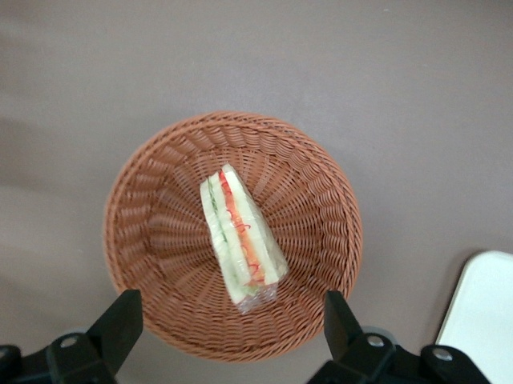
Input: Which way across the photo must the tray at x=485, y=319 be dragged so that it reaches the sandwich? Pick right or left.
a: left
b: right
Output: a
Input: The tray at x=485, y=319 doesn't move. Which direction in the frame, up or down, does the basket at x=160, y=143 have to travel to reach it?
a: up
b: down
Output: b
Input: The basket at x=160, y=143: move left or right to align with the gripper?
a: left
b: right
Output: b
